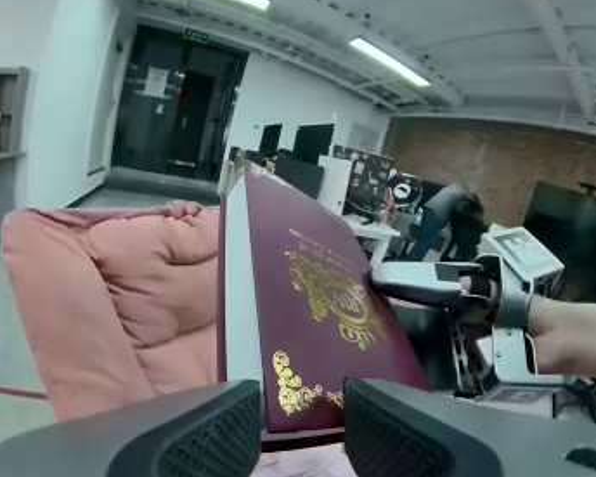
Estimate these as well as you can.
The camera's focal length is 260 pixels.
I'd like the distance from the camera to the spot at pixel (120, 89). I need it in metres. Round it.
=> Roughly 3.39 m from the viewpoint.
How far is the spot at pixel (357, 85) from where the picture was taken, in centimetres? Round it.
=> 446 cm or so.
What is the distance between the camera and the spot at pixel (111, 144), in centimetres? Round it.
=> Around 365 cm.
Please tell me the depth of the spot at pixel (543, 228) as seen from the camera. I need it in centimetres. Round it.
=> It's 230 cm away.
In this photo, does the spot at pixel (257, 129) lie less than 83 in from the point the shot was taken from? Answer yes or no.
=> no
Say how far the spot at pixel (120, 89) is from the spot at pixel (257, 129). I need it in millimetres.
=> Estimated: 2389 mm.
